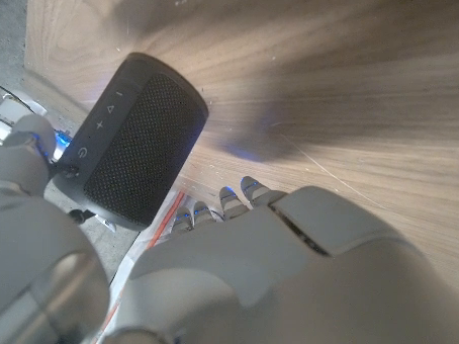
### What size is the speaker along its longest edge?
101 mm.

### Find the depth of the speaker.
147 mm.

